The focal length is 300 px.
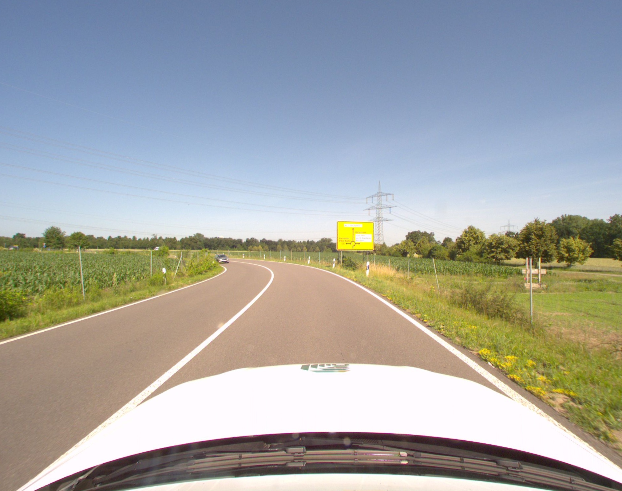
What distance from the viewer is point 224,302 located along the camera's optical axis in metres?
9.75

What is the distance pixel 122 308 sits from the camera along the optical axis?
31.2 ft

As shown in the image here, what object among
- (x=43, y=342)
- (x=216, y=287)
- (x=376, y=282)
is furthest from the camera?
(x=216, y=287)

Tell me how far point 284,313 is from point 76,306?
282 inches

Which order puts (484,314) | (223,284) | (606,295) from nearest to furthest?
(484,314) < (223,284) < (606,295)

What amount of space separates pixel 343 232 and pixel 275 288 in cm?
1452

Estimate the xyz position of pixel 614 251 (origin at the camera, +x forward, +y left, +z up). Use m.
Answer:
(40.91, -43.13, -0.84)

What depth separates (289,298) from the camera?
10.1 meters

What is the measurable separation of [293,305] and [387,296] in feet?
10.9

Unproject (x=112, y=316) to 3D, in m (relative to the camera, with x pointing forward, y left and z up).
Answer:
(8.14, 5.31, -1.88)

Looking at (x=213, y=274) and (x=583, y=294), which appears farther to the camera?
(x=213, y=274)

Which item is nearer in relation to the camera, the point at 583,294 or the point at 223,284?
the point at 223,284

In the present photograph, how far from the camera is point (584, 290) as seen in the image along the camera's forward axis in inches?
755

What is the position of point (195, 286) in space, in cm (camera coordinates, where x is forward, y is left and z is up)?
(1571, 597, -211)

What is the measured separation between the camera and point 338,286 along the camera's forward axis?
1356 centimetres

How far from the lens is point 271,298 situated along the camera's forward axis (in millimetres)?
10361

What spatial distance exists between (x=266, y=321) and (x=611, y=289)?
964 inches

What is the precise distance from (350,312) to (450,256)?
59.1 metres

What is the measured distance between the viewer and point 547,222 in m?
39.0

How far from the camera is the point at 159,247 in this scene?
219 ft

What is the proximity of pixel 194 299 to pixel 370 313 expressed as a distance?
6557 mm

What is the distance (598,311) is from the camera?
43.5 ft

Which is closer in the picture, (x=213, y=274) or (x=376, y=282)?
(x=376, y=282)
